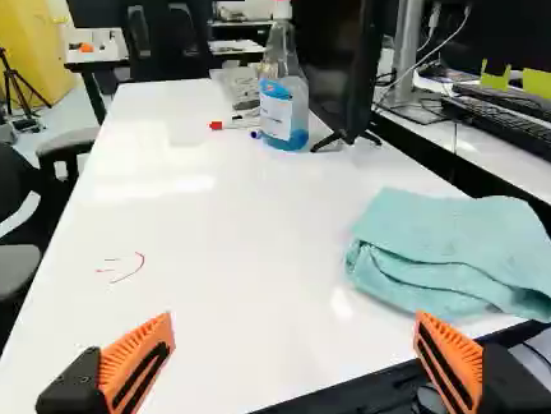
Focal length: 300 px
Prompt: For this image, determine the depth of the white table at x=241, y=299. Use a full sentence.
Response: In this image, the depth of the white table at x=241, y=299 is roughly 30 cm.

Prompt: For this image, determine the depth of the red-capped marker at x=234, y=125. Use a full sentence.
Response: In this image, the depth of the red-capped marker at x=234, y=125 is roughly 76 cm.

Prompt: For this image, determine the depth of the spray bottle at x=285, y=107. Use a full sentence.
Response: In this image, the depth of the spray bottle at x=285, y=107 is roughly 60 cm.

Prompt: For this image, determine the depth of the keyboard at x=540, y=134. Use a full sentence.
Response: In this image, the depth of the keyboard at x=540, y=134 is roughly 60 cm.

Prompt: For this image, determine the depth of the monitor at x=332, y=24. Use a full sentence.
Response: In this image, the depth of the monitor at x=332, y=24 is roughly 56 cm.

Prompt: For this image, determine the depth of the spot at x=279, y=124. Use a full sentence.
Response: In this image, the depth of the spot at x=279, y=124 is roughly 62 cm.

